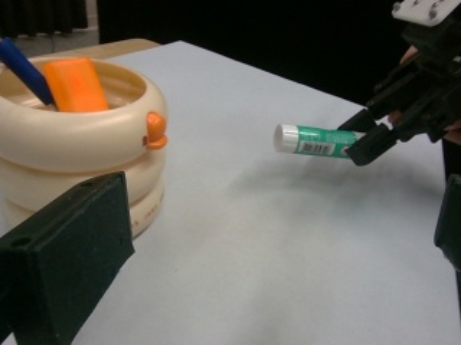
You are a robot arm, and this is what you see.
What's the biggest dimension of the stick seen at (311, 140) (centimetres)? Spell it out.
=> seven centimetres
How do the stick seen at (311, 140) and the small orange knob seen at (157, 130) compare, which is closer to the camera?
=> the small orange knob
